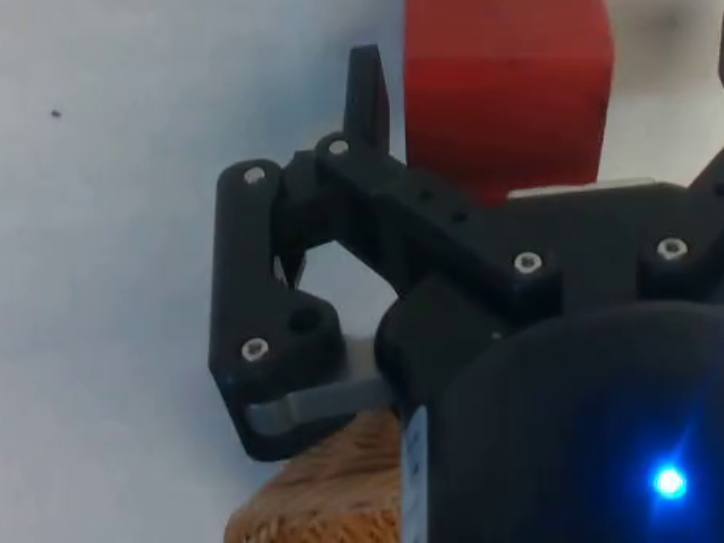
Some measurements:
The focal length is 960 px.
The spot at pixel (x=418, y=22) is 39 mm above the table.
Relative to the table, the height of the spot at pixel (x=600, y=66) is 53 mm.
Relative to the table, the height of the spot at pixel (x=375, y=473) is 57 mm.
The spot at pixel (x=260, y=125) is 0 mm above the table.
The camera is 223 mm above the table.
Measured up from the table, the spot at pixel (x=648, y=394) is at 160 mm.
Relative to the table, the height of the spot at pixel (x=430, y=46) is 48 mm.
